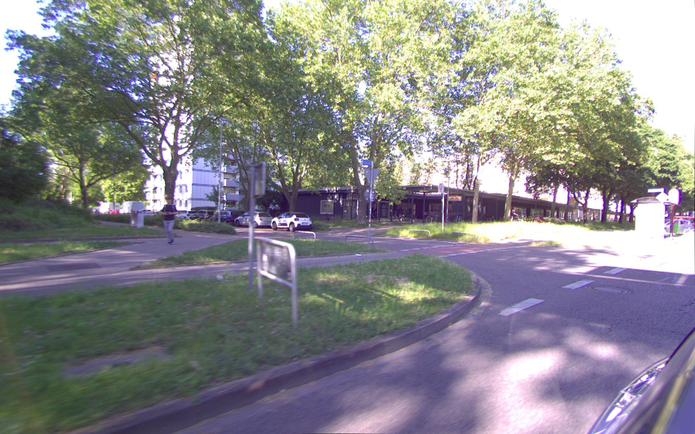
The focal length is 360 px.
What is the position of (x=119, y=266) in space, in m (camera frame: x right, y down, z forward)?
(-5.36, 1.24, 8.64)

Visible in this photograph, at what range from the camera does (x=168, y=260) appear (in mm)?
9049

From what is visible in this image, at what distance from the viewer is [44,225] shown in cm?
1623

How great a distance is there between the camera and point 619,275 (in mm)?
8738

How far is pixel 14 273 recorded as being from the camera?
7472mm

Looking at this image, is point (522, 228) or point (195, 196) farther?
point (195, 196)

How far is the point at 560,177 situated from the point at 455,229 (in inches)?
1467

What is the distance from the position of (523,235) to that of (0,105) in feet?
104

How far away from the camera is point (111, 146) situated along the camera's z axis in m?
46.3

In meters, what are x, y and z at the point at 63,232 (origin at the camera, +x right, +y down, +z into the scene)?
(-11.54, 0.78, 14.83)

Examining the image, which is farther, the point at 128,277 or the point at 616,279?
the point at 616,279

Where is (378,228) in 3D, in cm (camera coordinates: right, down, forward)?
(281, 120, 2841)

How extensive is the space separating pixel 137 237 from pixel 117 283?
10134 millimetres

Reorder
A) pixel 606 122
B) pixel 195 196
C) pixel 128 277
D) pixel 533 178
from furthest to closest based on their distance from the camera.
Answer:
pixel 195 196 → pixel 533 178 → pixel 606 122 → pixel 128 277

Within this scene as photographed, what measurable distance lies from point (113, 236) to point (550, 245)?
19460 millimetres

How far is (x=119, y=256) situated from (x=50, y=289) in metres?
4.37

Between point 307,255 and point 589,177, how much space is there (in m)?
40.8

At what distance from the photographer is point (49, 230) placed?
15.6m

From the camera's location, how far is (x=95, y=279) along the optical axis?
7.17 m

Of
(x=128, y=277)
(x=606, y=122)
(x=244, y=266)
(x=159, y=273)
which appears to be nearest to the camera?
(x=159, y=273)

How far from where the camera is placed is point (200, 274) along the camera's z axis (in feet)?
26.0

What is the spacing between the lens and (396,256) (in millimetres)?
11259

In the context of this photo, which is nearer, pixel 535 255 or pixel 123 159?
pixel 535 255
